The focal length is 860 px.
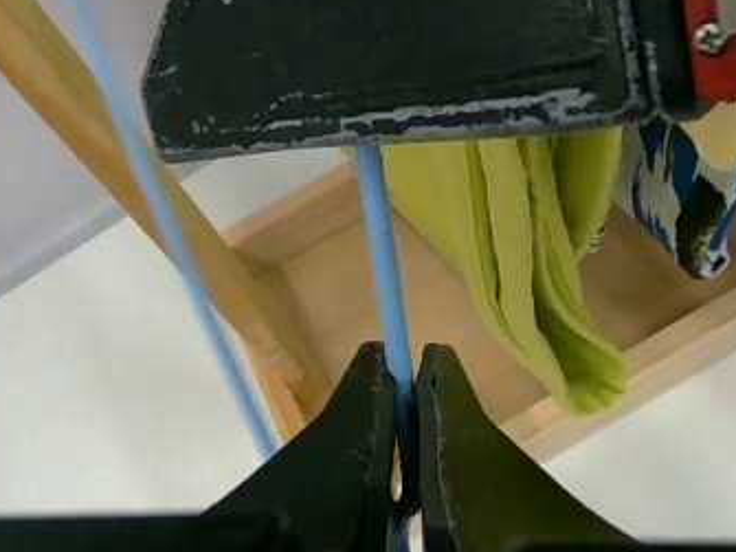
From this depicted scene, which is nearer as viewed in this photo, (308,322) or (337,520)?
(337,520)

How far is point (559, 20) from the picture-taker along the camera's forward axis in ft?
0.27

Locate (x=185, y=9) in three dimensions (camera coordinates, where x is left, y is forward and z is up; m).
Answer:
(0.024, 0.114, 0.035)

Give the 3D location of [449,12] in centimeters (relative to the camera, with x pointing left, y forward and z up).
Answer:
(-0.9, 9.2, 2.8)

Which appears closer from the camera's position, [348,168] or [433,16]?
[433,16]

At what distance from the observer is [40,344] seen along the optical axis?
66.1cm

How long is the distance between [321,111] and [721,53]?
2.14 inches

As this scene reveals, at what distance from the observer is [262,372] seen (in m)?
0.53

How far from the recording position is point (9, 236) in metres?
0.70

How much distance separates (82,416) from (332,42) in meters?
0.57

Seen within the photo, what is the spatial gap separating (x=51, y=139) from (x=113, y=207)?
0.08 m

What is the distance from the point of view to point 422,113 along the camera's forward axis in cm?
9.6

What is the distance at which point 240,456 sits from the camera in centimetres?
56.7

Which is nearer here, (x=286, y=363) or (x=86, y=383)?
(x=286, y=363)

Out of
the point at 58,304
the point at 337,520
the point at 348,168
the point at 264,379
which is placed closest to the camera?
the point at 337,520

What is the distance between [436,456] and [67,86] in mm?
254

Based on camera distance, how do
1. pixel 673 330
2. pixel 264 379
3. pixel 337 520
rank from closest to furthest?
pixel 337 520
pixel 673 330
pixel 264 379

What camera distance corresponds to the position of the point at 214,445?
0.58 m

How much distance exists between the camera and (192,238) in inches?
15.29

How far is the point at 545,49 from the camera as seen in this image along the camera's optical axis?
3.32 inches

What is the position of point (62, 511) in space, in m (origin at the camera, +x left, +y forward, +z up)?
(0.204, 0.585, -0.157)

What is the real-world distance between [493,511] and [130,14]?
0.60 metres

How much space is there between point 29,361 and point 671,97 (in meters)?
0.66
